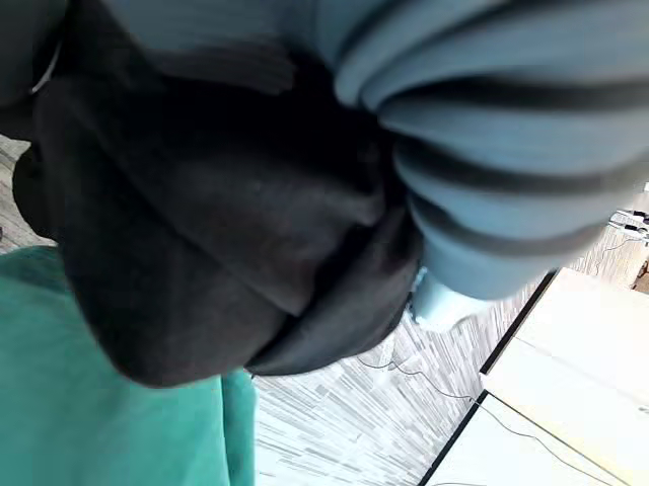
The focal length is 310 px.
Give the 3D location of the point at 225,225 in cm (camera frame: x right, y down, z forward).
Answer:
(-3.1, -0.8, 8.9)

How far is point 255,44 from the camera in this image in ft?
0.296

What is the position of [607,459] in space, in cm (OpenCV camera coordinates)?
(176.9, 133.2, 194.5)

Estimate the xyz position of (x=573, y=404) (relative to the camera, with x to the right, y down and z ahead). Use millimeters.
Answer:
(1696, 1074, 2163)

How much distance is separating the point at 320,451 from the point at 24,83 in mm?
1422

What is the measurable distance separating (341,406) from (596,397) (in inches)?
80.58

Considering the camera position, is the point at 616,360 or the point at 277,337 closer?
the point at 277,337

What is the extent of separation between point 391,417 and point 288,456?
2.177 feet

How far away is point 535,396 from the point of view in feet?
7.422

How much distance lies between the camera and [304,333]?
9.0 cm

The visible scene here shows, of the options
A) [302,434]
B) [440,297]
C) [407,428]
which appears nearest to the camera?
[440,297]

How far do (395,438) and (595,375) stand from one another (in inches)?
63.10

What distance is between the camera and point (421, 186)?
0.258 ft

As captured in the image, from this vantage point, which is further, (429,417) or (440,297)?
(429,417)

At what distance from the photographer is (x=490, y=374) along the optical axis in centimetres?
242.4

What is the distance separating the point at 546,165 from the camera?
7.4 centimetres

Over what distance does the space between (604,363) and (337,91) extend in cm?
300.8

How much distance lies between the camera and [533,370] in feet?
7.657

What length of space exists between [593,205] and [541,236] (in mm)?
19

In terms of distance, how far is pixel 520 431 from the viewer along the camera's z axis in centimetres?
220.9

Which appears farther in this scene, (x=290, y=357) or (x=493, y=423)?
(x=493, y=423)

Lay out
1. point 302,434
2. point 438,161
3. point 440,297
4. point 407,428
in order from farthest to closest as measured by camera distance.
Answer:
1. point 407,428
2. point 302,434
3. point 440,297
4. point 438,161

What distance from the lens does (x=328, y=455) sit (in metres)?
1.306
